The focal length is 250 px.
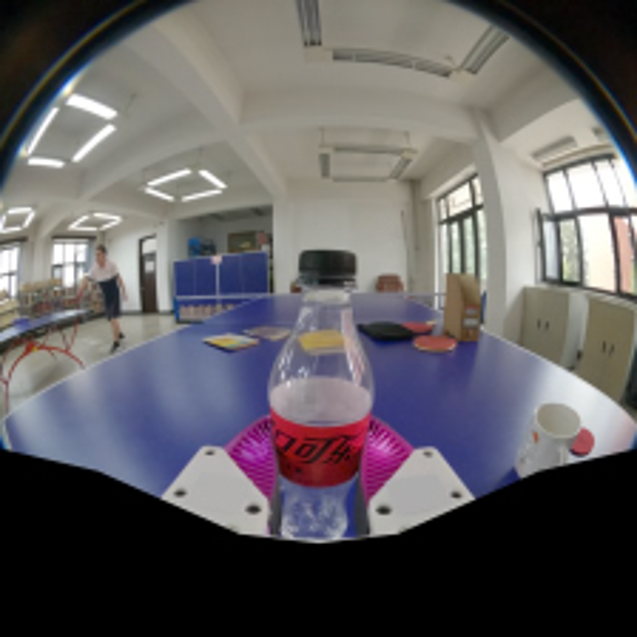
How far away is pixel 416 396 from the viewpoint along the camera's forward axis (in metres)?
0.466

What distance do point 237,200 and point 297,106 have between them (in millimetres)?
4553

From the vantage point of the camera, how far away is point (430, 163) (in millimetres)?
4515

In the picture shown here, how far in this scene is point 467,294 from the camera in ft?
2.744

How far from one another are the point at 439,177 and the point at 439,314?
4802mm

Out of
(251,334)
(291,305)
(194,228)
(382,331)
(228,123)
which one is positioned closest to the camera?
(382,331)

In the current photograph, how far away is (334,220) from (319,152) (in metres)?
2.634

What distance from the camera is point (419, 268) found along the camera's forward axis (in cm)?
635.0

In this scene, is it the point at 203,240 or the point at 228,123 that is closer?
the point at 228,123

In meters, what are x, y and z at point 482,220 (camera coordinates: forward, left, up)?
(3.682, -3.087, 1.842)

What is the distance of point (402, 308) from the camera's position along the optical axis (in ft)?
5.497

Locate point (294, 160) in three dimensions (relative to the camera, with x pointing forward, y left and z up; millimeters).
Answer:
(4746, 550, 3509)

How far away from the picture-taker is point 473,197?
12.191 ft

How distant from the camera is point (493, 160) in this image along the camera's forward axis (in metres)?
2.160

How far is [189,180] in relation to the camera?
5110 mm

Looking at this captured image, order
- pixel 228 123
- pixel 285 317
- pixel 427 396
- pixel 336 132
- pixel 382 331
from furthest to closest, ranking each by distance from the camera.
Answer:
pixel 336 132 → pixel 228 123 → pixel 285 317 → pixel 382 331 → pixel 427 396

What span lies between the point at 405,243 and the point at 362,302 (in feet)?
16.564

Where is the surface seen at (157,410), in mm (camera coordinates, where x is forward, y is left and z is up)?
(396, 324, -188)

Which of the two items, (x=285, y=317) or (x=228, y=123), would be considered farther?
(x=228, y=123)

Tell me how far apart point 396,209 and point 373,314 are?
5.763 meters

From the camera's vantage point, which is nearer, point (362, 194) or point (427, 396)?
point (427, 396)

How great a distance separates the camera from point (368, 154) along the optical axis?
4441 mm

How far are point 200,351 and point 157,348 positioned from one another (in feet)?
0.711
